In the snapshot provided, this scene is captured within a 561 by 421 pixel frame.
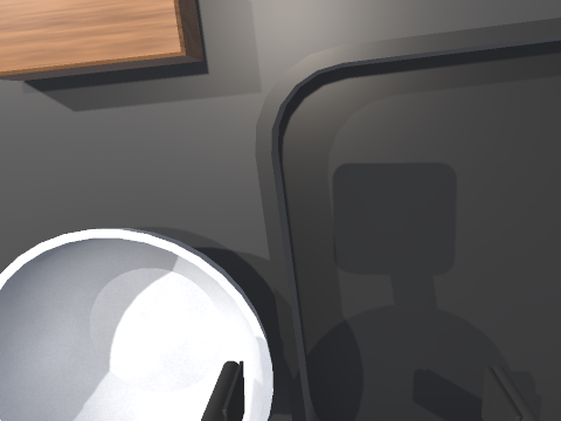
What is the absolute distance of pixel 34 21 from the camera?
0.162 m

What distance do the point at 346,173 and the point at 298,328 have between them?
0.212ft

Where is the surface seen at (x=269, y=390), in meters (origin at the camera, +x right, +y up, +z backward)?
(-0.004, -0.063, -0.168)

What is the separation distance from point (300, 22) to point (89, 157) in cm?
9.9

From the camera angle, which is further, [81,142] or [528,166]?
[81,142]

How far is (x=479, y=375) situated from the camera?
0.195 meters

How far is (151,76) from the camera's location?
0.186m

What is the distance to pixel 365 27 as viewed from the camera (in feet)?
0.569

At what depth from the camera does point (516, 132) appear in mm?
172

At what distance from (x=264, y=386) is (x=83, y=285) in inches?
3.41

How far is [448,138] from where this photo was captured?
0.576 feet

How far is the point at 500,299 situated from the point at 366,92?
9.9 centimetres

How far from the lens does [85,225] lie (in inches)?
7.99

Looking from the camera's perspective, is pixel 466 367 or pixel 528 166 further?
pixel 466 367

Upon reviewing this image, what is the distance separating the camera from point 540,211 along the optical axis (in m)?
0.178

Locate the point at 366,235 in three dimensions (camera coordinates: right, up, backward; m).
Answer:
(0.034, -0.010, -0.187)
